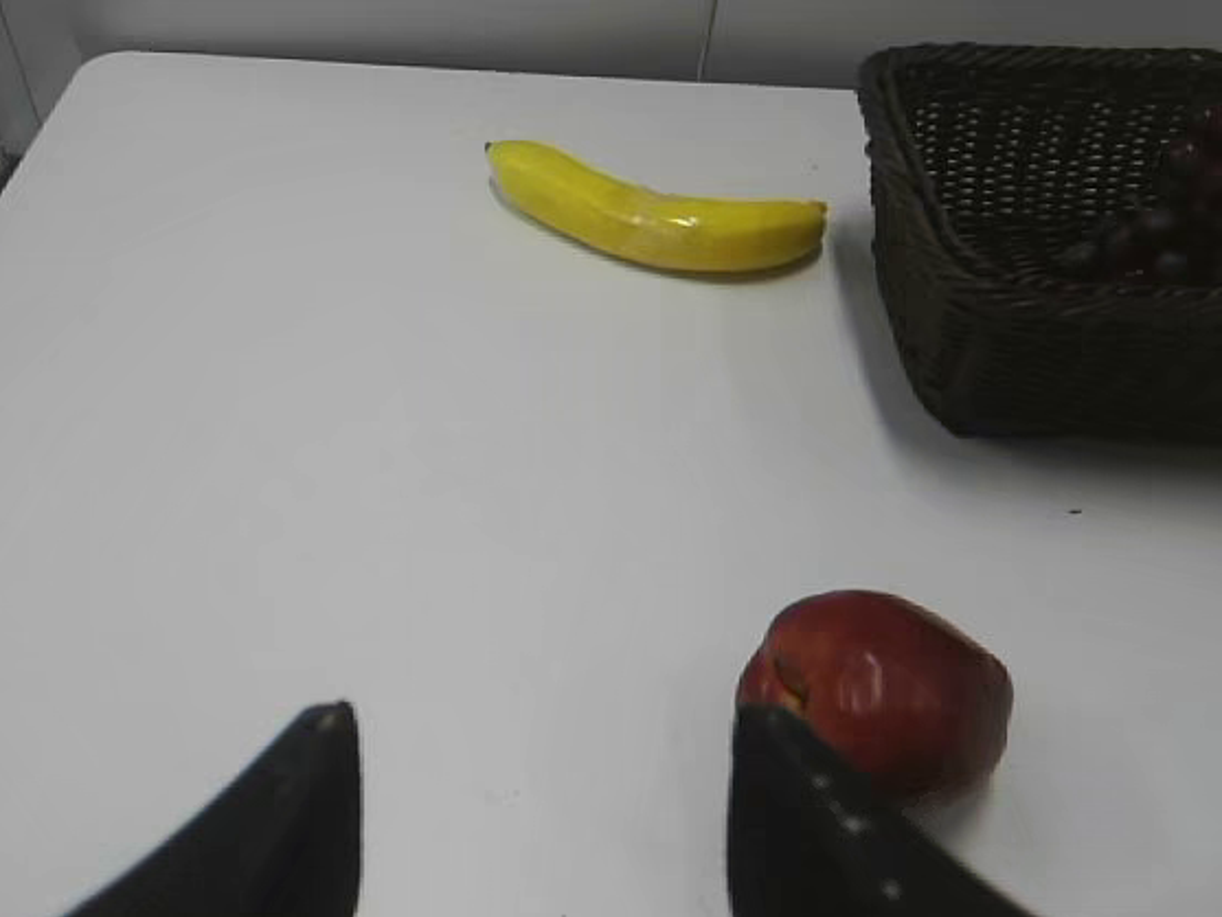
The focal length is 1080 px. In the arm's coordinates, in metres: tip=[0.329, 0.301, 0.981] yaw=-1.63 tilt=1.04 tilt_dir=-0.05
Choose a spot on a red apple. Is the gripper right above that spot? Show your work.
Red apple: pixel (887, 681)
Spot straight below the gripper: below the picture
Error right in the picture ≈ 0.105 m
Error up in the picture ≈ 0.109 m
Picture right, in the arm's axes = (cos(yaw), sin(yaw)) = (cos(-1.63), sin(-1.63)) = (-0.059, -0.998)
Picture up, in the arm's axes = (-sin(yaw), cos(yaw)) = (0.998, -0.059)
Move = error right * picture right + error up * picture up = 0.105 * (-0.059, -0.998) + 0.109 * (0.998, -0.059) = (0.103, -0.111) m
Goal = tip + move = (0.329, 0.301) + (0.103, -0.111) = (0.432, 0.190) m
Length of the move = sqrt(0.103^2 + (-0.111)^2) = 0.151 m
Lined up (within 0.02 m)? 0.151 >= 0.02, so no
